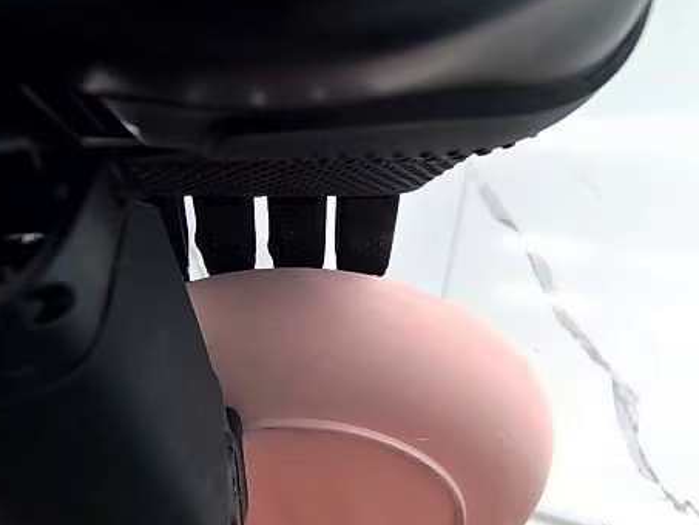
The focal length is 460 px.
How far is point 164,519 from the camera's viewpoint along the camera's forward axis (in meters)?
0.060

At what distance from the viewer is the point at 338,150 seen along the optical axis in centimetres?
6.2

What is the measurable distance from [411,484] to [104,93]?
0.368 feet

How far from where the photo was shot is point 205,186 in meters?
0.073

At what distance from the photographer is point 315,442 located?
0.112 m

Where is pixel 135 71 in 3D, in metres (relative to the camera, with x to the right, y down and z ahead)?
(-0.022, -0.019, 0.046)

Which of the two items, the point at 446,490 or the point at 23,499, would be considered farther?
the point at 446,490

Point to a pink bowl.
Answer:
(383, 428)

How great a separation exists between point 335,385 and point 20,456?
0.232 ft

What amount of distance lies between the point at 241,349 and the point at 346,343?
0.026 m

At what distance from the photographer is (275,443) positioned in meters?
0.112

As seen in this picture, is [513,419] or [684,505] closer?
[513,419]

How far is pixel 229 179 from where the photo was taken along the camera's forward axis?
0.073 m

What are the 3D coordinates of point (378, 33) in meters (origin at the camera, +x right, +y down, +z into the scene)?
(0.003, -0.023, 0.048)

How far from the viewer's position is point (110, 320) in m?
0.048

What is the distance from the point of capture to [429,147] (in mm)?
64

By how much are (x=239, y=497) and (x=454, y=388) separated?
0.180 ft

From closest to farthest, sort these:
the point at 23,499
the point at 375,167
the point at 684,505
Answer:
the point at 23,499 → the point at 375,167 → the point at 684,505
